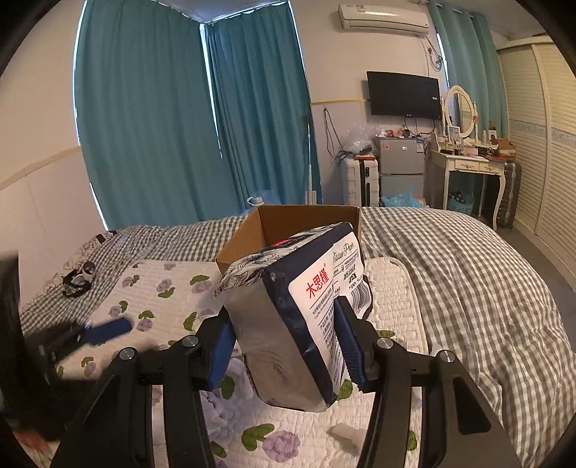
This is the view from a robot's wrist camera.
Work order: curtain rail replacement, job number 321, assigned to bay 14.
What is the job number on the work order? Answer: The job number is 321.
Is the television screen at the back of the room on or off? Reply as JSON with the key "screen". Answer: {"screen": "off"}
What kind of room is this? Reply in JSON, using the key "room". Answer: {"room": "bedroom"}
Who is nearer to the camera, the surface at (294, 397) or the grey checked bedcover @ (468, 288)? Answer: The surface at (294, 397) is the nearer one.
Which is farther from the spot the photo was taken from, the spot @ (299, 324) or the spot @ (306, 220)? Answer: Probably the spot @ (306, 220).
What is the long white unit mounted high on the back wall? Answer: An air conditioner
